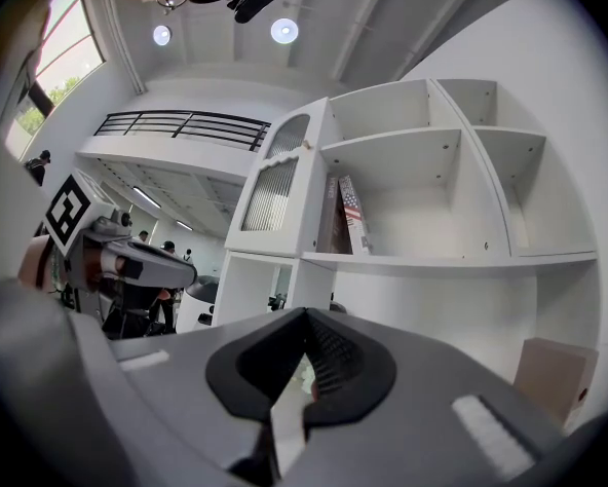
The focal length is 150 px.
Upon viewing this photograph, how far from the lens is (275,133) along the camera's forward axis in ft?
1.892

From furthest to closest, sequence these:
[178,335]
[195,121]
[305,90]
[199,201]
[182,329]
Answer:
[199,201] → [305,90] → [195,121] → [182,329] → [178,335]

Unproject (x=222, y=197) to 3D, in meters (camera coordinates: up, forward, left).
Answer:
(1.035, 3.243, 1.882)

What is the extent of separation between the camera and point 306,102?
2.600 metres

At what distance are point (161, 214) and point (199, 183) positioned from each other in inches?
201.50

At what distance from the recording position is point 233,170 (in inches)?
76.12

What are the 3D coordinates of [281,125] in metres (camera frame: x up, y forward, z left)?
(0.514, 0.573, 0.099)

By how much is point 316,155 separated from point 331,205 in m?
0.153

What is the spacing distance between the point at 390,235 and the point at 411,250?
8.0 cm

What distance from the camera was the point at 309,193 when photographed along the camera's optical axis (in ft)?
1.222

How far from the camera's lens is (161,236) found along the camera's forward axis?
5311 mm

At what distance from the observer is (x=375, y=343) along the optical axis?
55 mm

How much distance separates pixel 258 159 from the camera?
559 mm

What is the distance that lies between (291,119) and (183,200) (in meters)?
4.562

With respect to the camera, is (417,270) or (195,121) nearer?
(417,270)

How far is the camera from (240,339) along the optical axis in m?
0.059

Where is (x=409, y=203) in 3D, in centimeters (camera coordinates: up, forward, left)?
(13.1, 45.5, -35.7)

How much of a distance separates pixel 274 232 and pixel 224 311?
32.5cm

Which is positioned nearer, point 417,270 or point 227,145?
point 417,270

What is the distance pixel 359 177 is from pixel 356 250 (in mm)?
282

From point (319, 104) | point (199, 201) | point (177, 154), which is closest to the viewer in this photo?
point (319, 104)

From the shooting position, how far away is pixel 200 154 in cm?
188.3

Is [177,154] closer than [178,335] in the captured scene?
No
